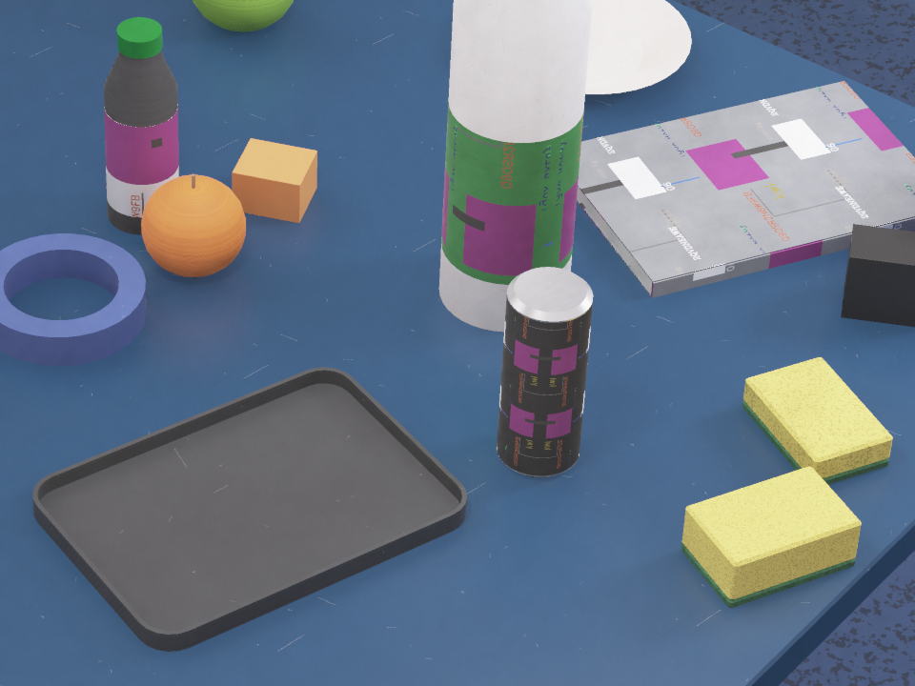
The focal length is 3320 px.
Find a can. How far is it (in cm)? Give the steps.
Position in the image: (543, 371)
Edge pixels: (501, 369), (585, 374)
Size in pixels = √((585 − 501)² + (374 − 369)²) = 84 px
Real size ≈ 5.2 cm
Depth = focal length × real size ÷ size in pixels = 3320 × 5.2 ÷ 84 = 205.5 cm
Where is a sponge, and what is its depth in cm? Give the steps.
Position in the image: (817, 421)
Edge pixels: (771, 372), (862, 473)
Size in pixels = √((862 − 771)² + (473 − 372)²) = 136 px
Real size ≈ 9.2 cm
Depth = focal length × real size ÷ size in pixels = 3320 × 9.2 ÷ 136 = 224.6 cm
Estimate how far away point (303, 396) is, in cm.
214.8
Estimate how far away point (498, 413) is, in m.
2.148
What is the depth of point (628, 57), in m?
2.465
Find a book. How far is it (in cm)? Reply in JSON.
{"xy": [745, 187], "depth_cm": 232.9}
